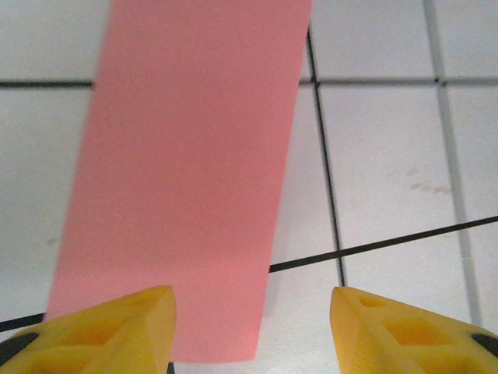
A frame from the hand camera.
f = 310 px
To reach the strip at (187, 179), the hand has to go left.
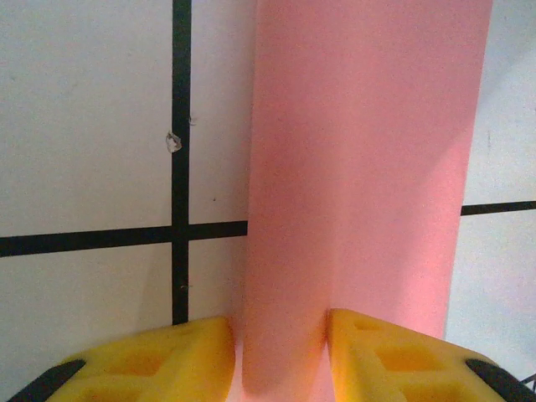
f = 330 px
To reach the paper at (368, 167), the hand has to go right.
